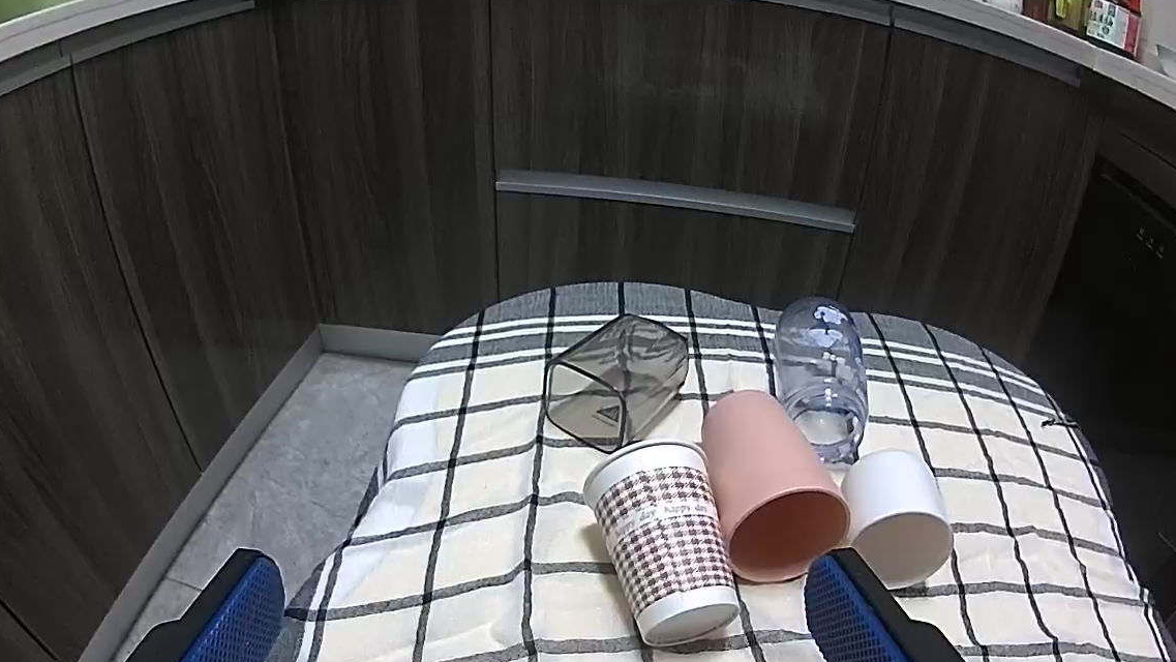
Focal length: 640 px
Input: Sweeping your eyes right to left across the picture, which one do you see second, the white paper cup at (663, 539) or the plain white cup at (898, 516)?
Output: The white paper cup
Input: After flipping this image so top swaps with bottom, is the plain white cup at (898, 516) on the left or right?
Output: Right
